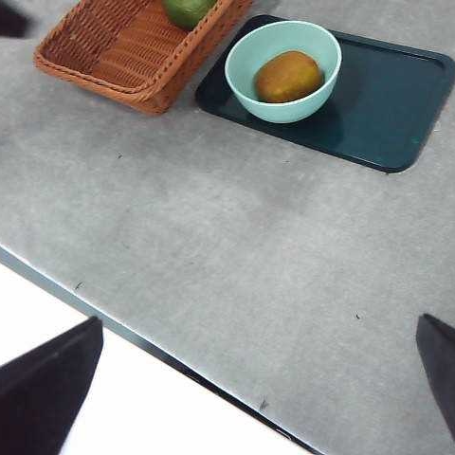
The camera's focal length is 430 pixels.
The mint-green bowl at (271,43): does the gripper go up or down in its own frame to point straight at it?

For pointing at the mint-green bowl at (271,43), the required vertical shift in the gripper's frame is up.

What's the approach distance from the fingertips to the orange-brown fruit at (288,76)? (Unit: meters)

Roughly 0.369 m ahead of the tips.

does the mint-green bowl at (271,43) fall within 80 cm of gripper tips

Yes.

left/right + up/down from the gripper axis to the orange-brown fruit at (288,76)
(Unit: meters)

It's 0.030 m to the right and 0.056 m up in the gripper's frame.

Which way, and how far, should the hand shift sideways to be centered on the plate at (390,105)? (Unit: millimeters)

140 mm to the right, roughly.

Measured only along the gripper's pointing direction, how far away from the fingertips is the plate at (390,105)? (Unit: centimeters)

Around 37.3 cm forward.

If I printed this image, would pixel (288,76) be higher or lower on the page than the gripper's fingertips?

In the image, pixel (288,76) appears higher than the gripper's fingertips.

